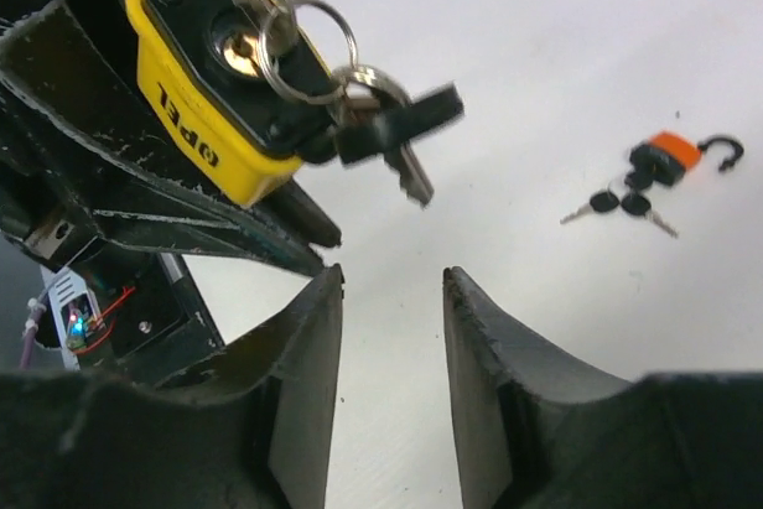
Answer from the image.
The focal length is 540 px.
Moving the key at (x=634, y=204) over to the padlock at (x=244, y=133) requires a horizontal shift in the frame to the left.
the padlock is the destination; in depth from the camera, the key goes closer
